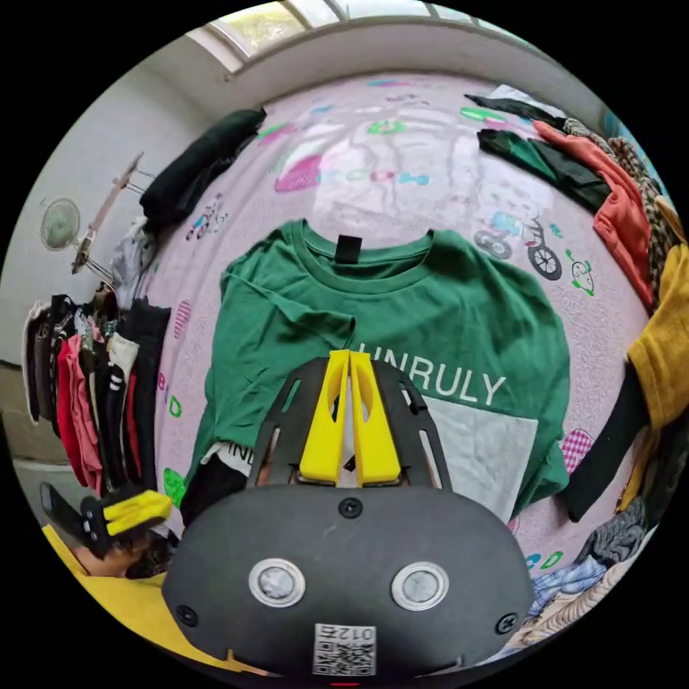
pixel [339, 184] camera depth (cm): 34.0
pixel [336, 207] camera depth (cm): 32.9
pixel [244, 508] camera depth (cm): 4.0
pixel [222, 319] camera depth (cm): 32.9
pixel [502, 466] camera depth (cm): 17.8
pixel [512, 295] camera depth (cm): 20.0
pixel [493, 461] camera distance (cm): 18.3
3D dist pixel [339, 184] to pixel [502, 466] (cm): 55.6
